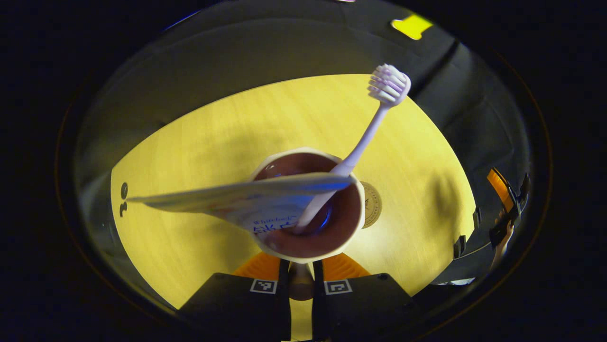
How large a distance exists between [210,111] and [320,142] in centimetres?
27.0

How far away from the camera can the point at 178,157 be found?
237 millimetres

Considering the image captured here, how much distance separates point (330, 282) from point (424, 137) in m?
0.479

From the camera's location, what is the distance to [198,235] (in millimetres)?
196

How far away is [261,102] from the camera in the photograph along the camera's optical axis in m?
0.301

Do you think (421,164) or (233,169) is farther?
(421,164)

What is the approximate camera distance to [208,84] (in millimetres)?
212

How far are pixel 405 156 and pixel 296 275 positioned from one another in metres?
0.344

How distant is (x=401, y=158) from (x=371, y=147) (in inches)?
3.31

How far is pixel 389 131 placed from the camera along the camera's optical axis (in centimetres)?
31.3

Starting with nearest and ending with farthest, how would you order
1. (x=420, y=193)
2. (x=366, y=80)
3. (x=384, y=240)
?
(x=384, y=240)
(x=420, y=193)
(x=366, y=80)

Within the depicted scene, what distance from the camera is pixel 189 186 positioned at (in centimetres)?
22.3

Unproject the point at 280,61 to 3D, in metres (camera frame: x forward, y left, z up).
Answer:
(0.234, 0.047, 0.272)

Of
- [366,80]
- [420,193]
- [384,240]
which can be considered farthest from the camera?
[366,80]

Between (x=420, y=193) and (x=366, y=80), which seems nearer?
(x=420, y=193)

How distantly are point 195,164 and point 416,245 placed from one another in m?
0.488

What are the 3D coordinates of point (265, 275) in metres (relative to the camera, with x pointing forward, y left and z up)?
(0.072, 0.023, -0.069)

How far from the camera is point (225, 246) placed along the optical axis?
0.198 meters

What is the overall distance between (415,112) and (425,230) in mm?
418

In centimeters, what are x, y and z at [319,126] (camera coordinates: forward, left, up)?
(29.2, -3.3, 11.2)

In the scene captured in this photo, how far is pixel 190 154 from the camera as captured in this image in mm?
244

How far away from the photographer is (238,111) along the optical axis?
0.287 meters

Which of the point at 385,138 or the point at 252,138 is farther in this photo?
the point at 385,138
